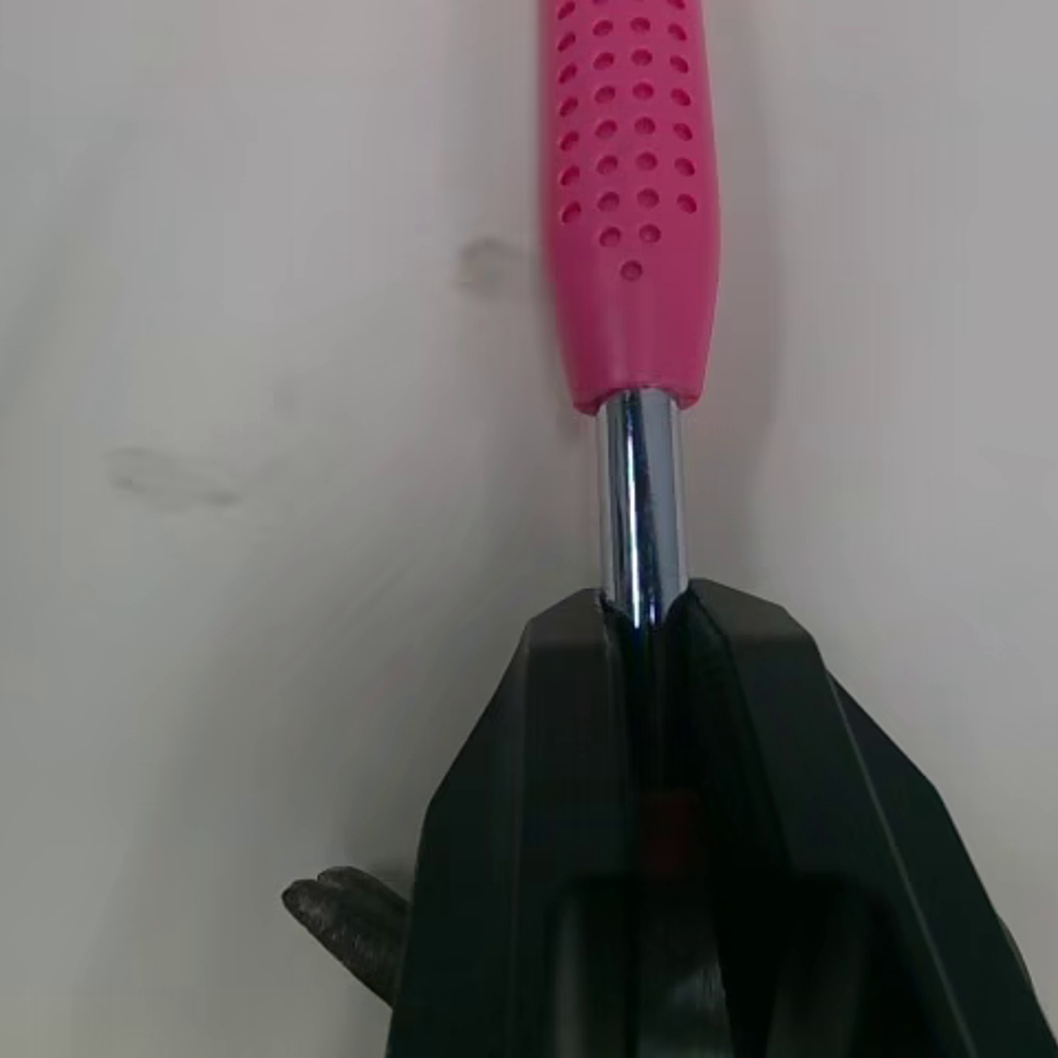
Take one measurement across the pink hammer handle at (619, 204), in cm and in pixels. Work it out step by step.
True span ≈ 2.1 cm
Opposite edges: (543, 206), (717, 202)
Span in pixels = √((717 − 543)² + (206 − 202)²) = 174 px
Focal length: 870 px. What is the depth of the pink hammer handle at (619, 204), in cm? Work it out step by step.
Depth = focal length × true span / span in pixels = 870 × 2.1 / 174 = 10.5 cm
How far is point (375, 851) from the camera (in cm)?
10.6
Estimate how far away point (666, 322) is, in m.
0.10
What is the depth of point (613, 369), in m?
0.10
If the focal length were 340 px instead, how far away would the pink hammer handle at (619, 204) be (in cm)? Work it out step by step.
Depth = focal length × true span / span in pixels = 340 × 2.1 / 174 = 4.1 cm
